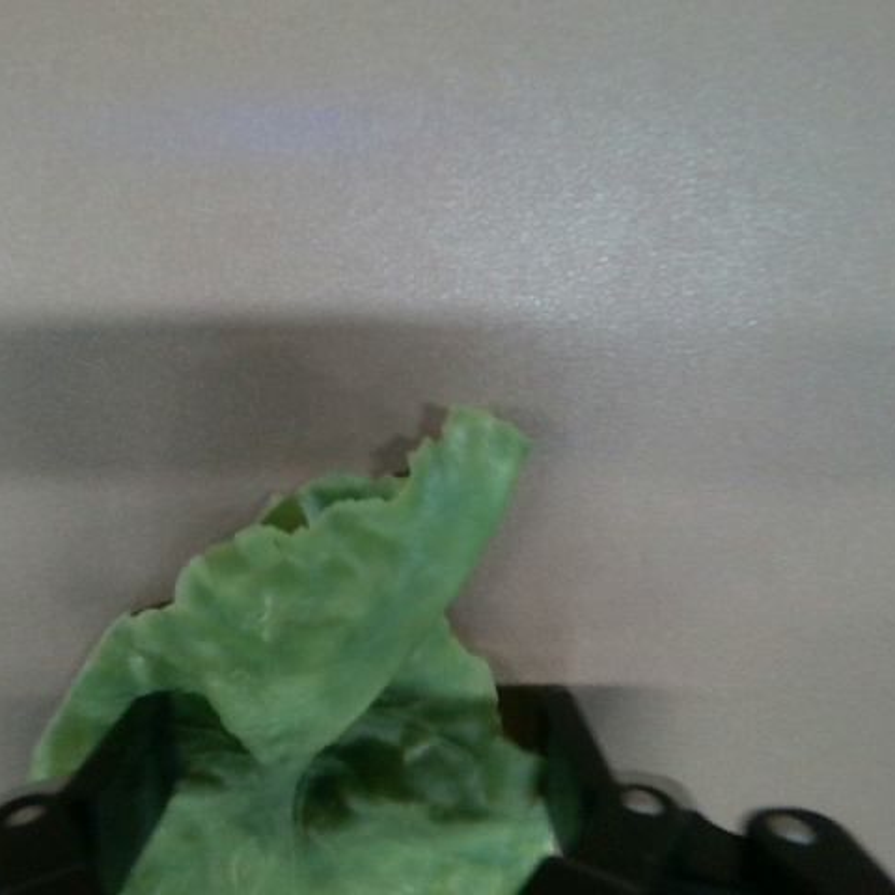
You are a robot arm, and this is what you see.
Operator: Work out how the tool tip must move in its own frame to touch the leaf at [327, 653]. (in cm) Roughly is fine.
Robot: Left 0 centimeters, then up 3 centimeters, then back 3 centimeters.
